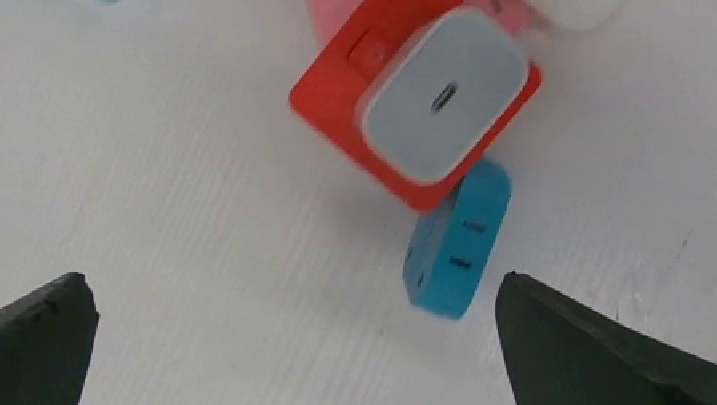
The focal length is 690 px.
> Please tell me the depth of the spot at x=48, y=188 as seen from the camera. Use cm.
Roughly 33.0 centimeters.
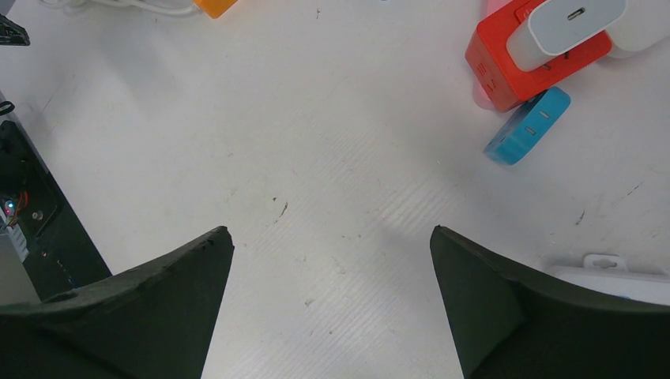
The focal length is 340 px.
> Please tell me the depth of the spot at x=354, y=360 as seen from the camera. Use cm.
Roughly 32.0 centimeters.
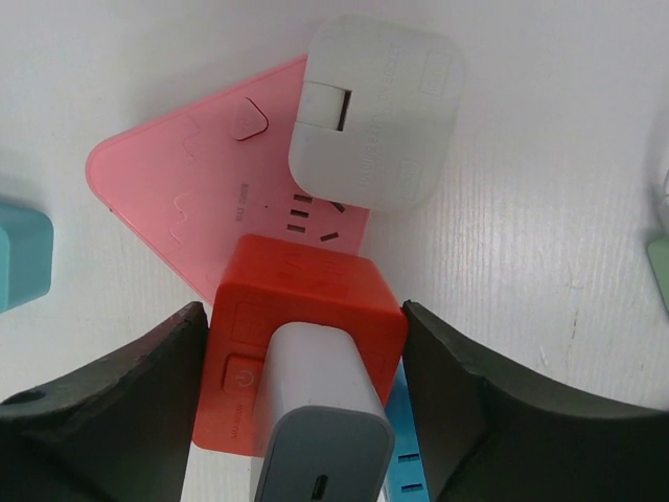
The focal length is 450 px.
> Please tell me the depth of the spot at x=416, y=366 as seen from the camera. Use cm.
Roughly 12.6 centimeters.
